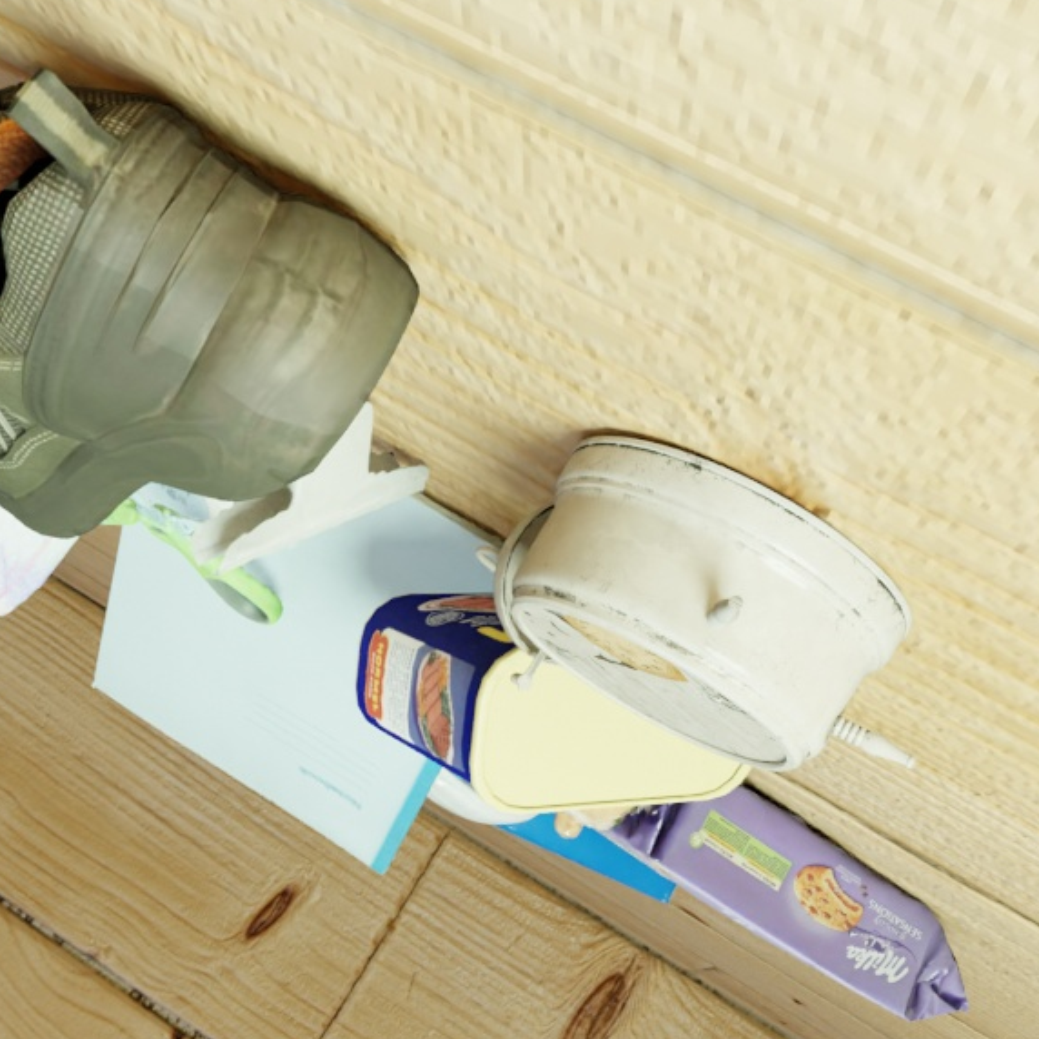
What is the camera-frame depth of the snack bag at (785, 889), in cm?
83.7
